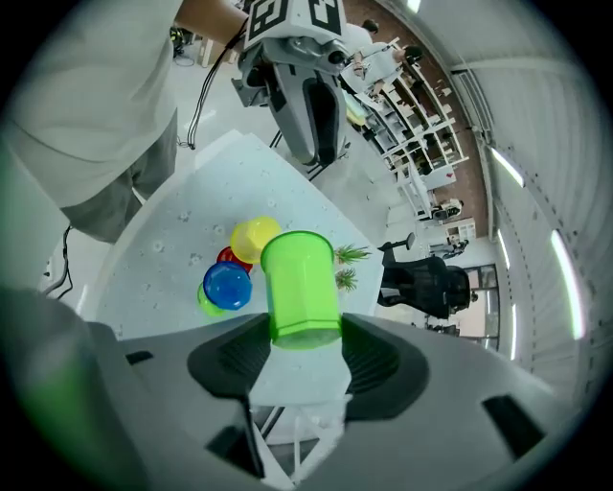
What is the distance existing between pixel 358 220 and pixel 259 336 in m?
2.09

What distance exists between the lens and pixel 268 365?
281 millimetres

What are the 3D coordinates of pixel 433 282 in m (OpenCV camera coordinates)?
(0.832, 0.261, 0.747)

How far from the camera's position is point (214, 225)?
0.28 m

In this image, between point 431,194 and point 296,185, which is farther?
point 431,194

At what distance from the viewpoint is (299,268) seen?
106mm

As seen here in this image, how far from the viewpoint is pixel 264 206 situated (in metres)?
0.35

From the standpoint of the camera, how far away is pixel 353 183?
212.3cm

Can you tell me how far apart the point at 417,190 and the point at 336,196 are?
118.7 cm

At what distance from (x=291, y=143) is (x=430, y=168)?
453.5cm

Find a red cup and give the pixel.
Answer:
[227, 258]

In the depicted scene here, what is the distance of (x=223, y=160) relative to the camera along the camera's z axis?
0.996ft

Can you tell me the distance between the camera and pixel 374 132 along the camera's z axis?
2689 millimetres

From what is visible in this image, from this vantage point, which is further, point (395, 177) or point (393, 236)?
point (395, 177)

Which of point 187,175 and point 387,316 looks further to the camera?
point 387,316

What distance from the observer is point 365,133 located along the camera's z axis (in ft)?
9.18

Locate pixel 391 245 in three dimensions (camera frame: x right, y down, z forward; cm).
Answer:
(77.5, 2.2, 120.7)

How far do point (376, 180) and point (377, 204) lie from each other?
0.60 metres
